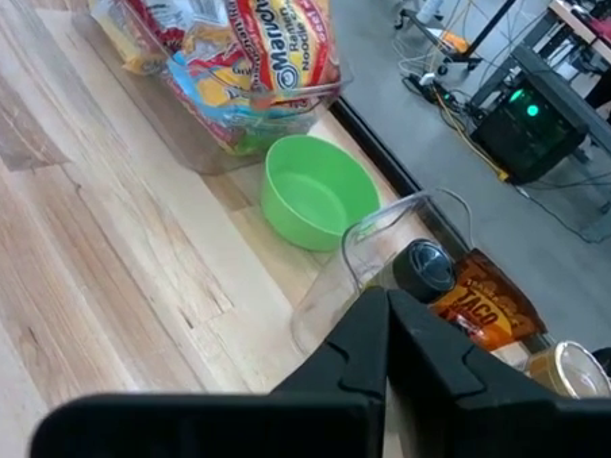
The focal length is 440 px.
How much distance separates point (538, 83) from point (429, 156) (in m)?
0.859

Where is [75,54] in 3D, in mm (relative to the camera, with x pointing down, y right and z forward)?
(-162, -213, 428)

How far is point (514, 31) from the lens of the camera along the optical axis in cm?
315.6

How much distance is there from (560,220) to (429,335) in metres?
3.216

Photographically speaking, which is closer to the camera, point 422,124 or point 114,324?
point 114,324

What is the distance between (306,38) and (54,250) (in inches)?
9.94

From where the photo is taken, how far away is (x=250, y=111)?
1.245ft

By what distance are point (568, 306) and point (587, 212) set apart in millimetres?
1238

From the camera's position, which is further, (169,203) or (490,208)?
(490,208)

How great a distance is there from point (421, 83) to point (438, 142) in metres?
0.554

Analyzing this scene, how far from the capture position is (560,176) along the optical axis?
3.113 m

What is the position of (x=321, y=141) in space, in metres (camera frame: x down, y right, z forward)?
(-0.089, 0.017, 0.444)

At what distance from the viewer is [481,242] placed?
7.230ft

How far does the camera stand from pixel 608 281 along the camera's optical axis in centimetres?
262.5

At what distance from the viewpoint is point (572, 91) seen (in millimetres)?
2581

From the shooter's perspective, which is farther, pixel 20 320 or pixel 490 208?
pixel 490 208

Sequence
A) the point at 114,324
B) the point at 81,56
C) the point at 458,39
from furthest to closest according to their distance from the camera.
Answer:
the point at 458,39 > the point at 81,56 > the point at 114,324

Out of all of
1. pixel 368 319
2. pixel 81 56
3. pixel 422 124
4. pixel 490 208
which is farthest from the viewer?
pixel 422 124

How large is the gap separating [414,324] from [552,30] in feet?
10.686

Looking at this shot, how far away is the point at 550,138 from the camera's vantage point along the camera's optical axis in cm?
257.3

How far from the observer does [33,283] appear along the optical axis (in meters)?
0.294

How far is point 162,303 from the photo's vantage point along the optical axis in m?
0.323

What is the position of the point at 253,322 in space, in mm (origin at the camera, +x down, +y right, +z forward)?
(72, -39, 345)
